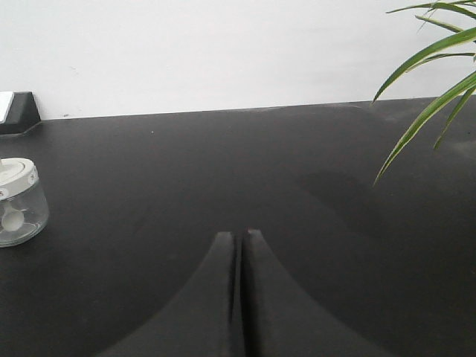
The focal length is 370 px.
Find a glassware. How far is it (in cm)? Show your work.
Location: (18, 201)
Endpoints: (24, 158), (24, 242)
Size in the image = 242 - 158 = 84 px
True size ~ 9.4 cm
Distance from the camera = focal length * true size / size in the image = 370 * 9.4 / 84 = 41.4 cm
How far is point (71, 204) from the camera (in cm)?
46.1
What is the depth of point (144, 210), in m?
0.443
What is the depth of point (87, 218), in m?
0.434
